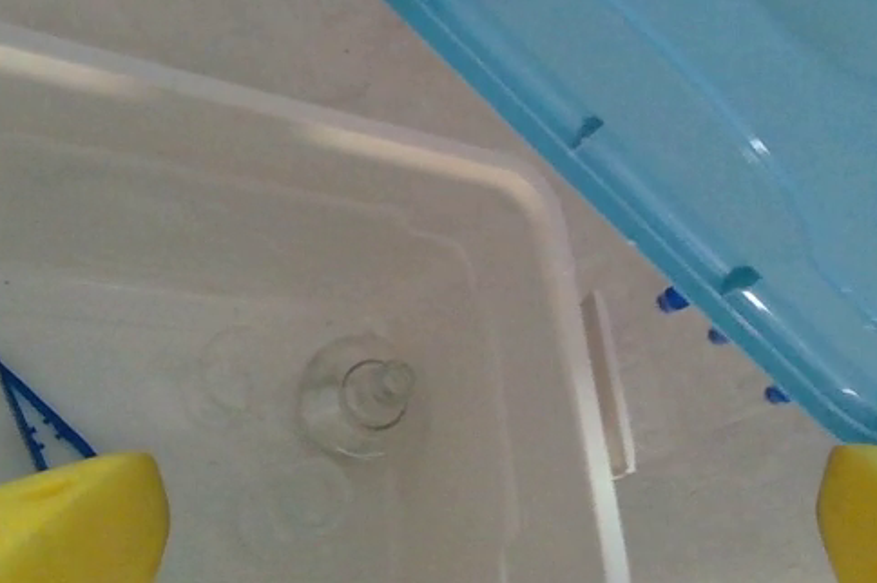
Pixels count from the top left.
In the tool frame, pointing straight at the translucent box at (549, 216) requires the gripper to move down.
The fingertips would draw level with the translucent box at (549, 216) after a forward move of 27.3 cm.
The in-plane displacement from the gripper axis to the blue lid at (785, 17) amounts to 6.9 cm to the right and 4.2 cm up.
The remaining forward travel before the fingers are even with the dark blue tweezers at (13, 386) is 21.5 cm.
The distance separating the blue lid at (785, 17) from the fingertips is 12.9 cm.
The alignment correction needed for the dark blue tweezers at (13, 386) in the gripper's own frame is 23.9 cm to the left and 16.2 cm down.
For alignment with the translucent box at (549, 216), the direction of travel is right.
